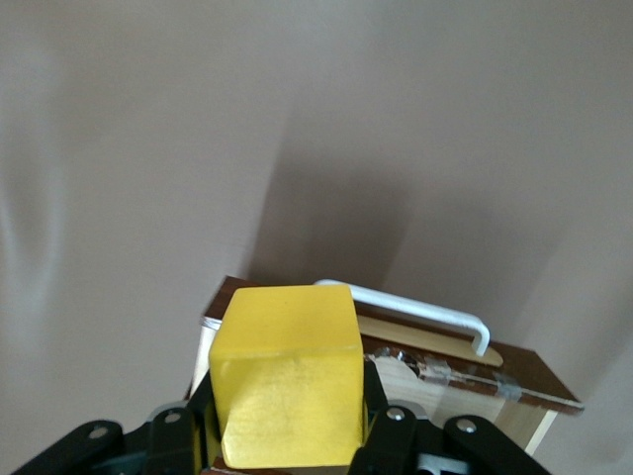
- Is the spot at pixel (322, 15) further away from the camera than the spot at pixel (247, 216)?
- nope
- Pick the farther one: the spot at pixel (109, 369) or the spot at pixel (358, 141). Use a full sentence.
- In this photo, of the spot at pixel (109, 369) and the spot at pixel (358, 141), the more distant one is the spot at pixel (109, 369).
- How far away does the spot at pixel (139, 225) sit from the point where this was shot? Answer in cm. Use a full sentence.
- The camera is separated from the spot at pixel (139, 225) by 46.2 cm.
- Estimate the camera's range to the spot at pixel (525, 144). Answer in cm. Use a full sentence.
- The distance from the camera to the spot at pixel (525, 144) is 41.8 cm.
- how far is the spot at pixel (358, 141) from the spot at pixel (451, 159) in real life
Answer in cm. Use a full sentence.
- In the real scene, the spot at pixel (451, 159) and the spot at pixel (358, 141) are separated by 10.6 cm, point to point.
- What's the range from the camera to the spot at pixel (451, 159)? Answer in cm. Use a full sentence.
- The camera is separated from the spot at pixel (451, 159) by 42.6 cm.
